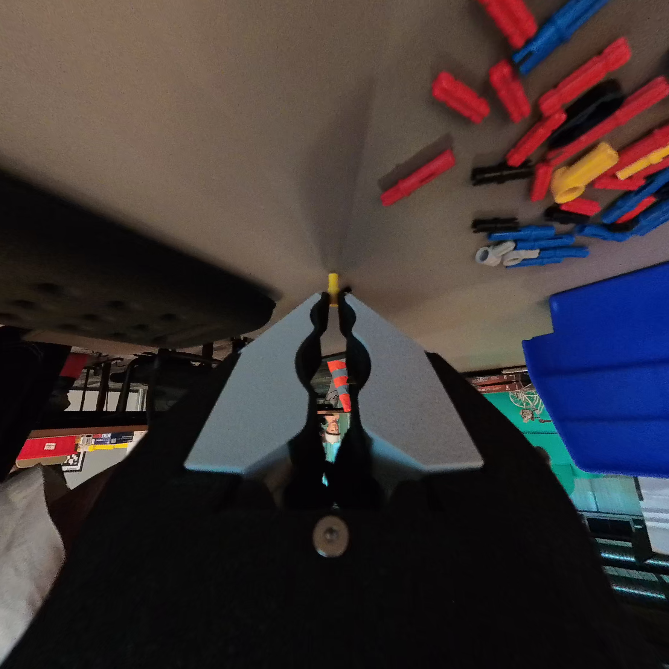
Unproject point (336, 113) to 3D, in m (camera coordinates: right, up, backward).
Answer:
(0.000, 0.054, -0.072)

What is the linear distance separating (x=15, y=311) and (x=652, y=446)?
0.291 m

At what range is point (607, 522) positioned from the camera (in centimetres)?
502.2

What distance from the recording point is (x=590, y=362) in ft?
0.553

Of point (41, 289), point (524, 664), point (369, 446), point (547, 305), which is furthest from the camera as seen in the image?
point (547, 305)

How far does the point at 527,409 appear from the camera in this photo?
34.62 inches

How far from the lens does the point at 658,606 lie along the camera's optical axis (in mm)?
3573

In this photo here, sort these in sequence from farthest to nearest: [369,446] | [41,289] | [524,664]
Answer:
[41,289] > [369,446] > [524,664]

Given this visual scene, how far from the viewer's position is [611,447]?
154mm

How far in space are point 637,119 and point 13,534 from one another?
0.373 metres

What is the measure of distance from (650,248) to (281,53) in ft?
0.592

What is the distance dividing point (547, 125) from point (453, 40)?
3.3cm

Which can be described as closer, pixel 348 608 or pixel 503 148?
pixel 348 608

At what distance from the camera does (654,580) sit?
3.712 metres

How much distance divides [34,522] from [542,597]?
30.4 centimetres

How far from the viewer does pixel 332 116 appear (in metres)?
0.073

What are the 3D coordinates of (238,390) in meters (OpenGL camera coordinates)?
(-0.026, -0.015, -0.083)

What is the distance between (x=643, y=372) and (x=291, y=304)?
190 millimetres

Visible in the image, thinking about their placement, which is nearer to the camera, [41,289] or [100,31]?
[100,31]

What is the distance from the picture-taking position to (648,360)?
0.151 metres

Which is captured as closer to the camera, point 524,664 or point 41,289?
point 524,664

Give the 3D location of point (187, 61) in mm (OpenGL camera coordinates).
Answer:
(-30, 56, -60)

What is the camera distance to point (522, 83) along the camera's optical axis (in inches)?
2.61
